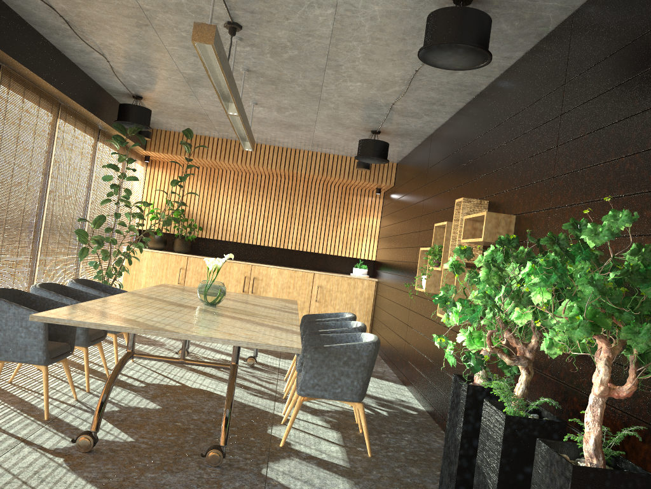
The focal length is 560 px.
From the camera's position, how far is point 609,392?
7.51 ft

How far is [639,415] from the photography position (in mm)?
2658

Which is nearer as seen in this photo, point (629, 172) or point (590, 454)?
point (590, 454)

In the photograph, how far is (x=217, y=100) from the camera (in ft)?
25.4

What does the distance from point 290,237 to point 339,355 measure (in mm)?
7127

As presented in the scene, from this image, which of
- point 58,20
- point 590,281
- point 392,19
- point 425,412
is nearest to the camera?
point 590,281

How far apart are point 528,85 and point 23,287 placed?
6.24 m

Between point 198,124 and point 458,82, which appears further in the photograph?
point 198,124

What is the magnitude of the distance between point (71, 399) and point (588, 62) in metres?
4.94

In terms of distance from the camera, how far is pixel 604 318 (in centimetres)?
227

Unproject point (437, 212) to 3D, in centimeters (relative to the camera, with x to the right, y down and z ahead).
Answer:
(140, -39, 702)

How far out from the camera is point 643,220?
2.83m

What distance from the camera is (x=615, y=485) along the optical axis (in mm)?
2196

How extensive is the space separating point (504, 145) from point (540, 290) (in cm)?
278

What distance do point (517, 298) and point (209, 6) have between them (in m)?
3.67

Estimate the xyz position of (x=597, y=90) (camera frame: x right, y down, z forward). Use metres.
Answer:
(1.67, -0.94, 3.47)

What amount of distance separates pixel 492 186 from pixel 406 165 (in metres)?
4.53

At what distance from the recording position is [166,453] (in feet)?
13.5

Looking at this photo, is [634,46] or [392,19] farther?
[392,19]

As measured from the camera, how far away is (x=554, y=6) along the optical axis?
12.9ft

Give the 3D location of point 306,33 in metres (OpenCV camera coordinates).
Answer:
(-0.17, -1.86, 4.97)

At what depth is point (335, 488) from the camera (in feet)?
12.7

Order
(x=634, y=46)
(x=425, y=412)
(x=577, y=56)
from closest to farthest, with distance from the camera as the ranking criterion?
(x=634, y=46) → (x=577, y=56) → (x=425, y=412)
